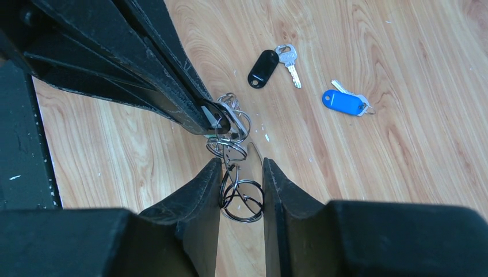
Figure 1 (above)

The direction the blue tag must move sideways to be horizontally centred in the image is left.
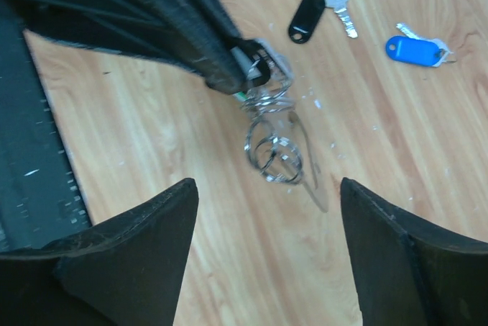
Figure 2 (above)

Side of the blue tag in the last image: right.
